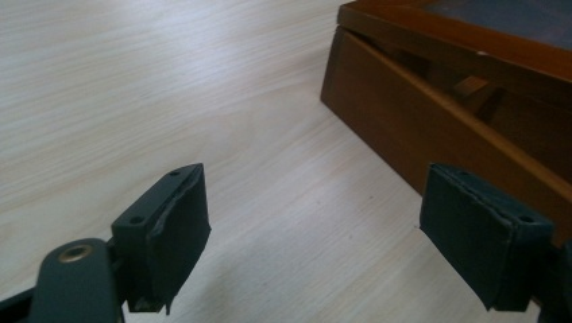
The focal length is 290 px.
The surface at (167, 290) has a depth from the camera of 69 mm.
The distance of the surface at (265, 164) from the surface at (127, 253) is about 102 mm.
Relative to the camera, the surface at (312, 159) sits at a depth of 165 mm.
Of the surface at (304, 228) and the surface at (275, 159), the lower depth value goes to the surface at (304, 228).
Going straight from the surface at (167, 290) to the surface at (530, 265) covers 80 mm.
Looking through the camera, the surface at (265, 164) is about 161 mm away.
Going straight from the surface at (304, 228) to the surface at (275, 159) covers 42 mm.
Along the camera's viewing axis, the surface at (127, 253) is 63 mm out.
